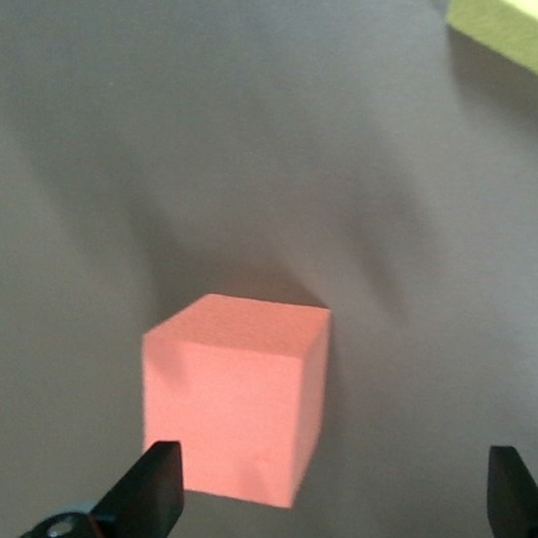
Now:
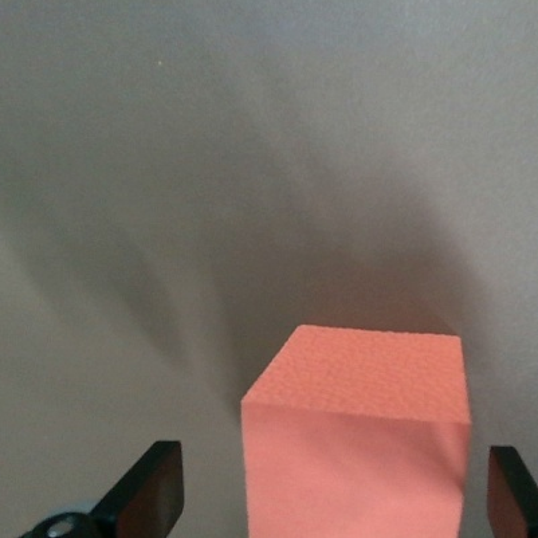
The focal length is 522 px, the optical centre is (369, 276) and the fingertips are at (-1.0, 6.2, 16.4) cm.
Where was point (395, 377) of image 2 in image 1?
[264, 329]
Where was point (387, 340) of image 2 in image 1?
[272, 307]
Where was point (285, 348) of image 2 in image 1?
[190, 307]
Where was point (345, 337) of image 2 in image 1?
[240, 303]
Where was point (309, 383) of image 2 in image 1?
[198, 328]
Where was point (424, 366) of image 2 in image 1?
[291, 325]
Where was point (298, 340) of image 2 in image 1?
[203, 303]
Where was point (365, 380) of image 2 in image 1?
[241, 330]
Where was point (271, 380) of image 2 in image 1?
[171, 325]
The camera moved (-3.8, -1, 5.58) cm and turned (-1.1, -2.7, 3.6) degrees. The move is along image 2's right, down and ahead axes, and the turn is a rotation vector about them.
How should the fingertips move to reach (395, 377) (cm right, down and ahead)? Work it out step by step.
In image 1: (264, 329)
Lens distortion: small
Corrected for the turn = (264, 329) rotated by (1.1, 2.7, -3.6) degrees = (293, 324)
Disparity in x = 293 - 395 = -102 px
Pixels from centre = 293 - 369 = -76 px
Depth = (focal length * move right - pixels from centre * move ahead) / disparity = (522 * (-3.8) - (-76) * 5.58) / (-102) = (-1983.6 - (-424.08)) / (-102) = -1559.52 / (-102) = 15.3 cm
Right of the camera = (x - centre x) * depth / focal length = (395 - 369) * 15.3 / 522 = 0.8 cm
Down from the camera = (y - centre y) * depth / focal length = (377 - 276) * 15.3 / 522 = 3.0 cm
Offset = (right, down, depth) - fingertips = (0.8, 3.0, 15.3) - (-1.0, 6.2, 16.4) = (1.8, -3.2, -1.1) cm
If I closed now, would that point be between the fingertips? no
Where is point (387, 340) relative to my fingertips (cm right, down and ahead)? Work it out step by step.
In image 1: (272, 307)
Lens distortion: small
Corrected for the turn = (272, 307) rotated by (1.1, 2.7, -3.6) degrees = (299, 302)
Disparity in x = 299 - 387 = -88 px
Pixels from centre = 299 - 369 = -70 px
Depth = (focal length * move right - pixels from centre * move ahead) / disparity = (522 * (-3.8) - (-70) * 5.58) / (-88) = (-1983.6 - (-390.6)) / (-88) = -1593 / (-88) = 18.1 cm
Right of the camera = (x - centre x) * depth / focal length = (387 - 369) * 18.1 / 522 = 0.6 cm
Down from the camera = (y - centre y) * depth / focal length = (340 - 276) * 18.1 / 522 = 2.2 cm
Offset = (right, down, depth) - fingertips = (0.6, 2.2, 18.1) - (-1.0, 6.2, 16.4) = (1.6, -4.0, 1.7) cm
If I closed now, would that point be between the fingertips? no
